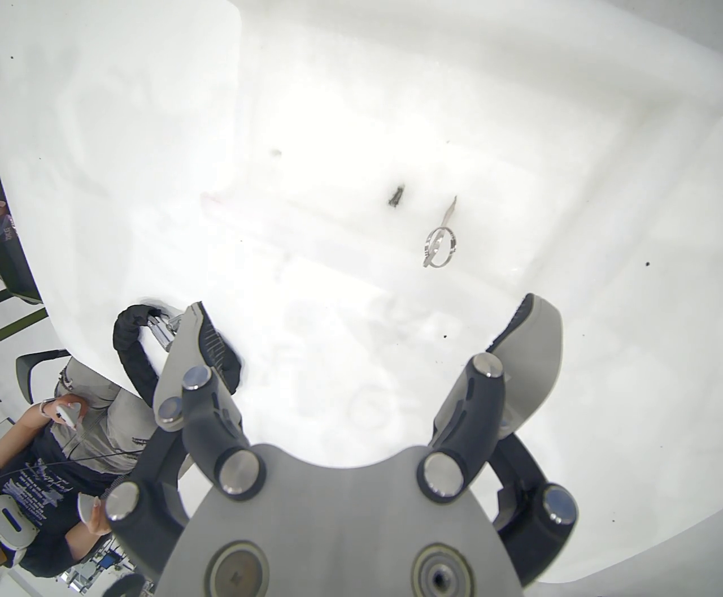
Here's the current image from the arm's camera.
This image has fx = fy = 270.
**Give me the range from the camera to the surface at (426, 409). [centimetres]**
From the viewpoint of this photo, the surface at (426, 409) is 28.8 cm away.

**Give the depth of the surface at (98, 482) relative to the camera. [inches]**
The range from the camera to the surface at (98, 482) is 29.3 in.

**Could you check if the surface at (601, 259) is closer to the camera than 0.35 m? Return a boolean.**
true

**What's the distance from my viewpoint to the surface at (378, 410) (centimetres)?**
The surface at (378, 410) has a depth from the camera of 31.3 cm.

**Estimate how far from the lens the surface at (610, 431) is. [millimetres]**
The surface at (610, 431) has a depth from the camera of 231 mm.

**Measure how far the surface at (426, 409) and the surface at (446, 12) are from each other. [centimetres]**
Straight-line distance, the surface at (426, 409) to the surface at (446, 12): 32.4 cm.

